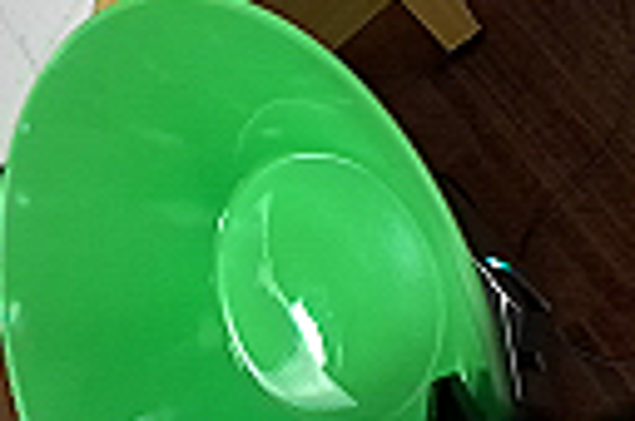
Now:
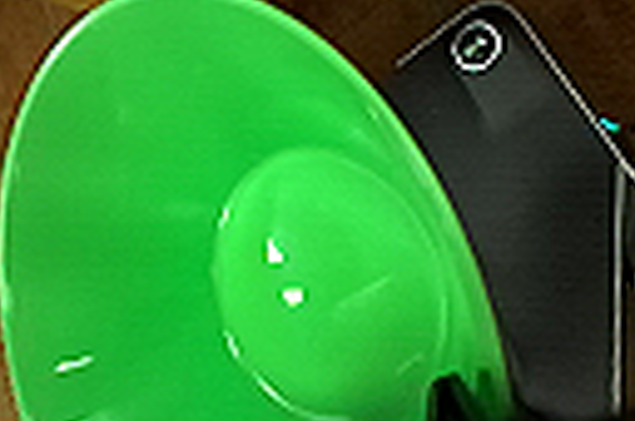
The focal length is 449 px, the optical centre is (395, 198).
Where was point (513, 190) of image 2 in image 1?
hidden
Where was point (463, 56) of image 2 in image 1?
hidden
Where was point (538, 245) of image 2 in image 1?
hidden
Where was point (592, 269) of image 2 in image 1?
hidden
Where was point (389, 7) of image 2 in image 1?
hidden
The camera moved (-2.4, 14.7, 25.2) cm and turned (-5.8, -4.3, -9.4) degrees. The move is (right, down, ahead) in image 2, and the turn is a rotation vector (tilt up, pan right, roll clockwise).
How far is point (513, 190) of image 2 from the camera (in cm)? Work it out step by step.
Same point in image 1: hidden, so can't triangulate
Estimated depth ≈ 47.6 cm
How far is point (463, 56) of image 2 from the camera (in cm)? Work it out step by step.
Same point in image 1: hidden, so can't triangulate
Estimated depth ≈ 50.4 cm
